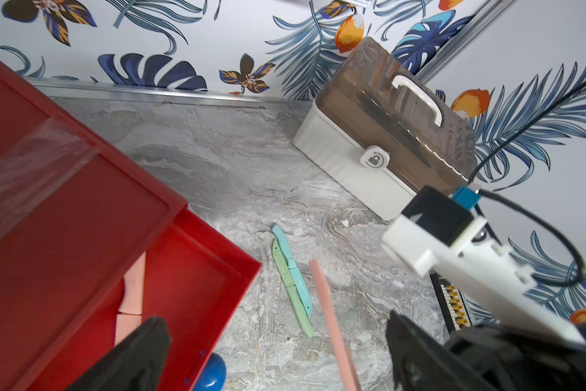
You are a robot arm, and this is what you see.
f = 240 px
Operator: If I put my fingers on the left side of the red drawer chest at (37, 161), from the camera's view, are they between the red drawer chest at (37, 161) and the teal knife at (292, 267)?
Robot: No
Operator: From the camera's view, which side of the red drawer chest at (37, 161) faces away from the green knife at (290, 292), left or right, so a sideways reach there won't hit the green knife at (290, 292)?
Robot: Left
